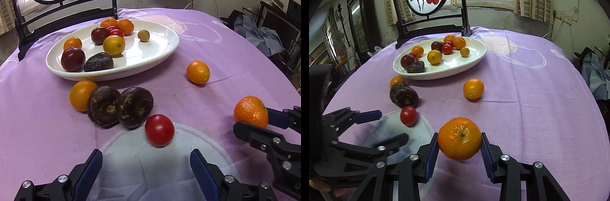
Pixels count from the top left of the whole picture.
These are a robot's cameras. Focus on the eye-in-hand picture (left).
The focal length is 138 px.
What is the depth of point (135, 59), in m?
0.22
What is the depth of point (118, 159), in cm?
12.7
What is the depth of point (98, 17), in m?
0.34
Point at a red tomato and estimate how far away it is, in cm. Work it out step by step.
Pixel: (159, 130)
Opposite edges: (154, 114), (165, 145)
Span in pixels = sqrt((165 - 154)^2 + (145 - 114)^2) = 33 px
Physical span: about 3.1 cm
Depth = focal length * physical span / span in pixels = 138 * 3.1 / 33 = 13.0 cm
